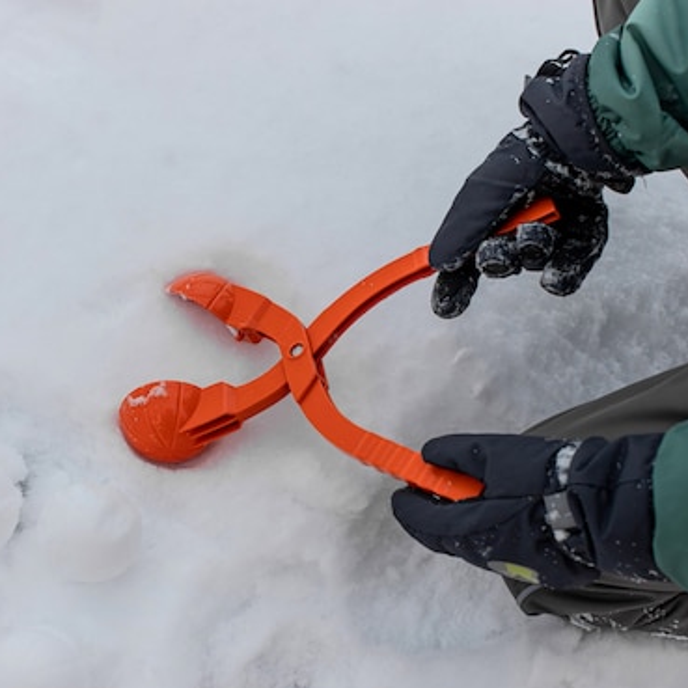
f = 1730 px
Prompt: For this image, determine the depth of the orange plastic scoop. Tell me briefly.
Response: Somewhere near 122.5 cm.

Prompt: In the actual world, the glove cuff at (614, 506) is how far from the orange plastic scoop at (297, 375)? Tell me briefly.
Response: Somewhere around 26.1 cm.

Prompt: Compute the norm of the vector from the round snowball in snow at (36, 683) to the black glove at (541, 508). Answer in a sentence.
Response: It's about 35.2 cm.

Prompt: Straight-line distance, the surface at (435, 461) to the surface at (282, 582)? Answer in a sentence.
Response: The distance is about 15.9 cm.

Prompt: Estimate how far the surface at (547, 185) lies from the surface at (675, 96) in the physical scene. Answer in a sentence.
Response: The distance is about 10.8 cm.

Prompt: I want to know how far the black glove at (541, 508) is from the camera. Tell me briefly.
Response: Estimated at 109.5 cm.

